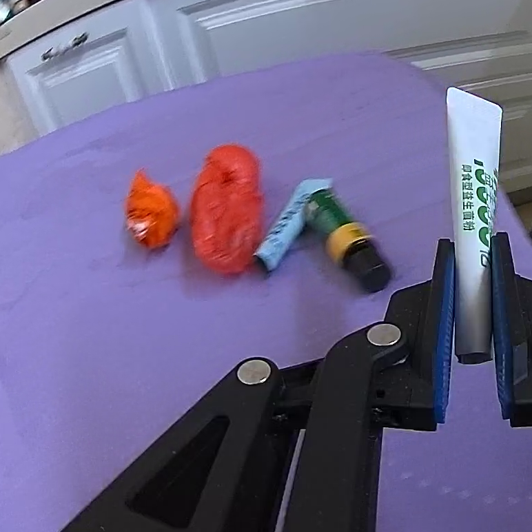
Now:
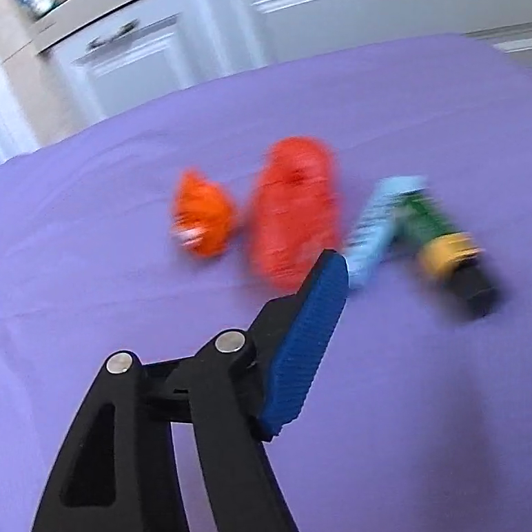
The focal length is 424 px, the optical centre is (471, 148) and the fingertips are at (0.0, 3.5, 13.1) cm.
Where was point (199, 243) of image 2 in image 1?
[147, 235]
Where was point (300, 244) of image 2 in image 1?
[229, 234]
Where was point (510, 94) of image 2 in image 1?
[416, 106]
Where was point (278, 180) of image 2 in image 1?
[212, 180]
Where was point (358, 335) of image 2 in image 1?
[276, 307]
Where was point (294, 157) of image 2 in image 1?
[226, 162]
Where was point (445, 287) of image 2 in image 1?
[344, 267]
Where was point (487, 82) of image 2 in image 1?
[396, 96]
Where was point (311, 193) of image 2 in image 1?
[238, 191]
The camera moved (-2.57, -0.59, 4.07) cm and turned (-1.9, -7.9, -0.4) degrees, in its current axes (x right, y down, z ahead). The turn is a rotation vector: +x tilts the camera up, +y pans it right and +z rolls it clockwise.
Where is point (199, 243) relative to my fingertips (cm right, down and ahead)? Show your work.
Same point in image 1: (147, 235)
Lens distortion: too large to triangulate
Depth ≈ 19.0 cm
Right of the camera ≈ -14.7 cm
Down from the camera ≈ 5.2 cm
From the fingertips = (right, down, depth) − fingertips = (-14.7, 5.2, 19.0) − (0.0, 3.5, 13.1) = (-14.7, 1.7, 5.9) cm
Between the fingers? no
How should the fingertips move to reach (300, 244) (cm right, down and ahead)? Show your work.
Same point in image 1: (229, 234)
Lens distortion: too large to triangulate
Depth ≈ 17.8 cm
Right of the camera ≈ -7.8 cm
Down from the camera ≈ 4.4 cm
From the fingertips = (right, down, depth) − fingertips = (-7.8, 4.4, 17.8) − (0.0, 3.5, 13.1) = (-7.8, 0.9, 4.7) cm
Between the fingers? no
